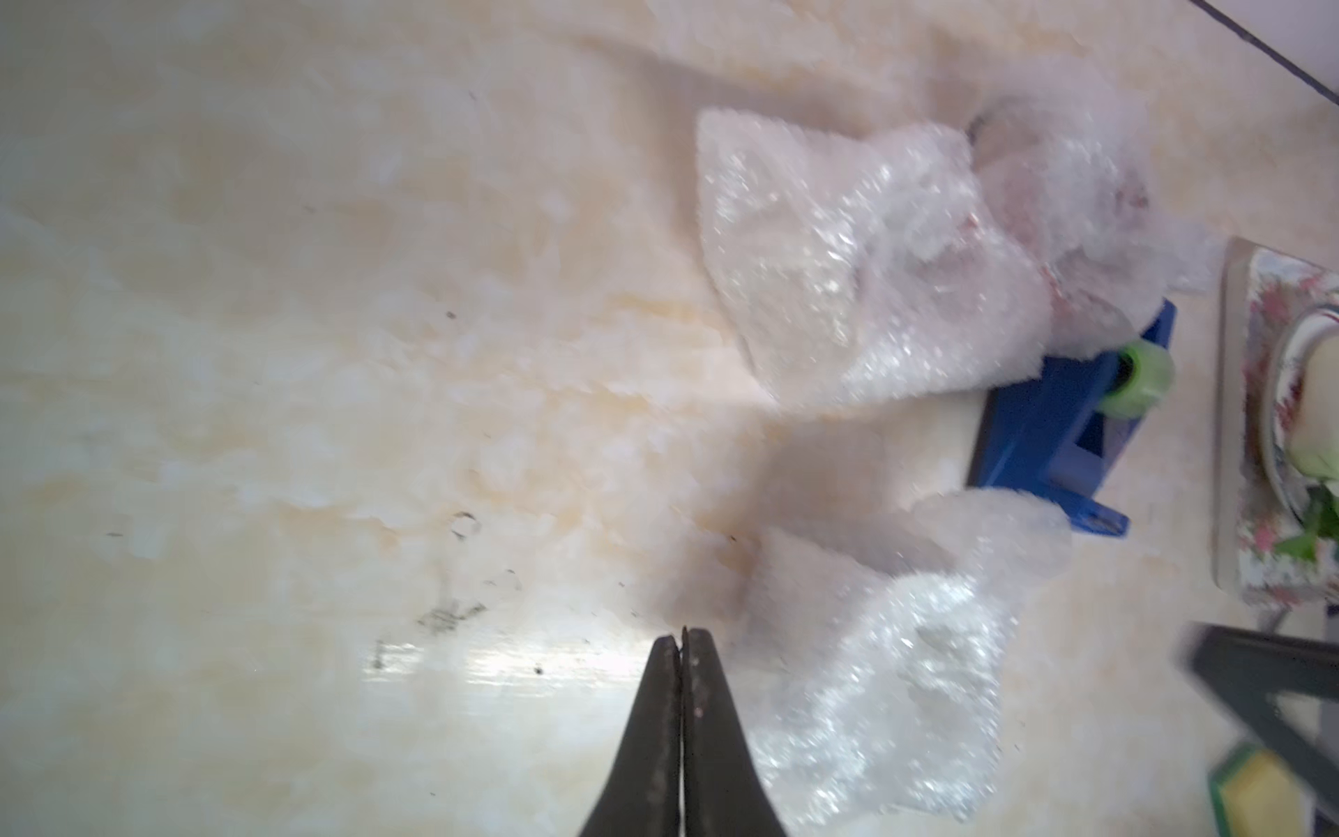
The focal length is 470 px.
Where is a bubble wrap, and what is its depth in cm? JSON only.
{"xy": [881, 294], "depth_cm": 19.7}
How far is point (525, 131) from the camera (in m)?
0.233
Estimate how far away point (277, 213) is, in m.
0.202
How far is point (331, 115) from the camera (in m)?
0.208
